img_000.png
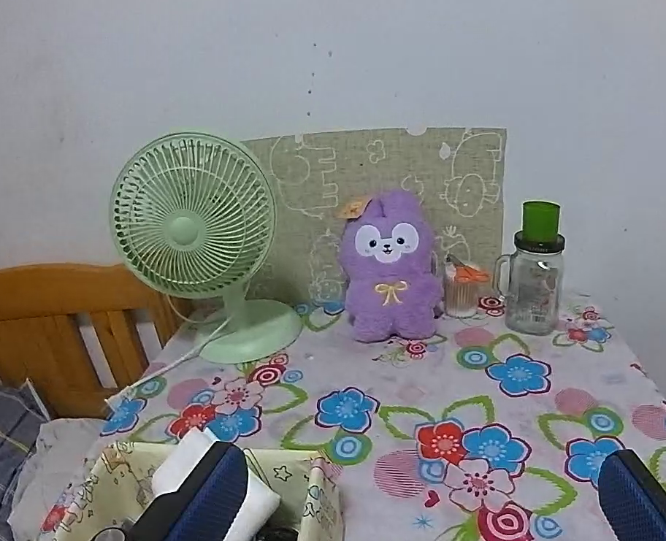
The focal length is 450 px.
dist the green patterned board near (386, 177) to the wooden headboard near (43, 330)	811mm
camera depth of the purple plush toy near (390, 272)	622mm
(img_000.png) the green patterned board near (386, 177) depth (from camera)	696mm
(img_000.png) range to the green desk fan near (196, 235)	518mm
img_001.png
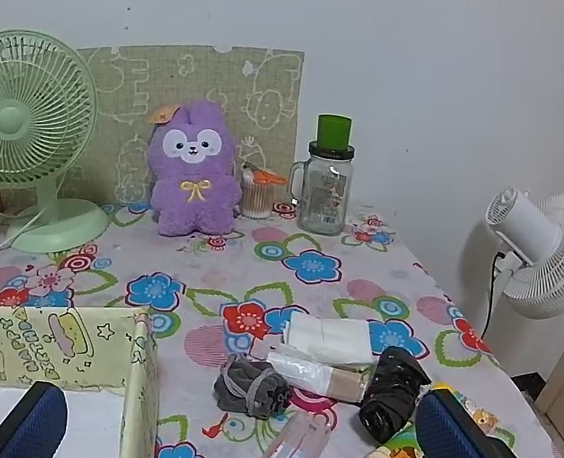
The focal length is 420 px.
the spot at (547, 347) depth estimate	1206mm
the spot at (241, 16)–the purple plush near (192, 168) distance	280mm
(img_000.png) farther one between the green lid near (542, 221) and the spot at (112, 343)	The spot at (112, 343)
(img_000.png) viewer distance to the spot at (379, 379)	551mm
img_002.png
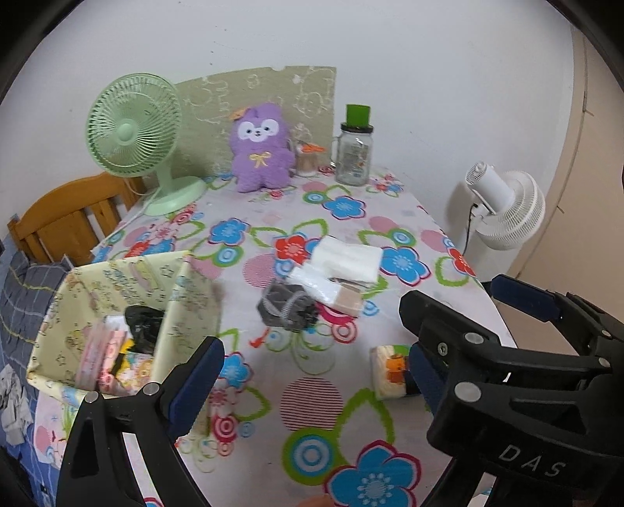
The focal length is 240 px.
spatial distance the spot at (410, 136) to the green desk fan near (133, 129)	679mm
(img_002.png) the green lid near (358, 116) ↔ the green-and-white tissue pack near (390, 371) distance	467mm
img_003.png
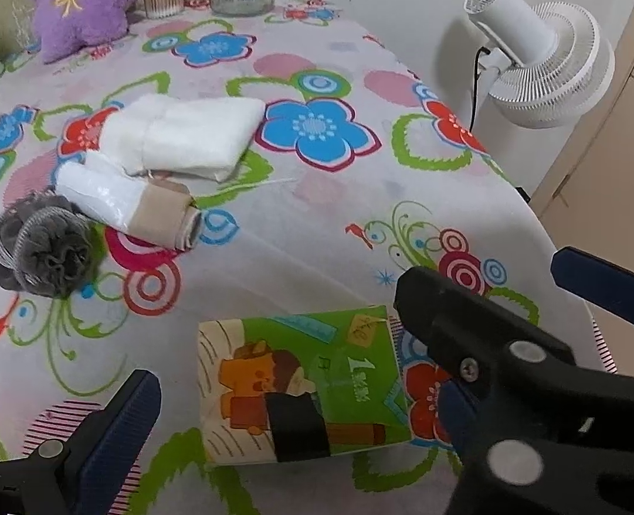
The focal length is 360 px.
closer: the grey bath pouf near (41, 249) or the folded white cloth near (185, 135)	The grey bath pouf
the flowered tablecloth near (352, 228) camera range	186mm
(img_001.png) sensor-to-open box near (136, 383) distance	238mm
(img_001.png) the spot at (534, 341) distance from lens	1175mm
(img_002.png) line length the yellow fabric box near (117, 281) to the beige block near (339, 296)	262mm
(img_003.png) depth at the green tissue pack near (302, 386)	115mm
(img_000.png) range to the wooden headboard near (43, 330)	865mm
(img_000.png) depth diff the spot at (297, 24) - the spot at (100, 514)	328mm
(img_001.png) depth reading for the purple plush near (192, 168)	620mm
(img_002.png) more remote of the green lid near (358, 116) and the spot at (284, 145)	The spot at (284, 145)
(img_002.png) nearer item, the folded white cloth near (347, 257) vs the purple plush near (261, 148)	The folded white cloth
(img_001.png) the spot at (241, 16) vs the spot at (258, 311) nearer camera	The spot at (258, 311)
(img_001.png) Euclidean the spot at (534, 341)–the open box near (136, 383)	1348mm
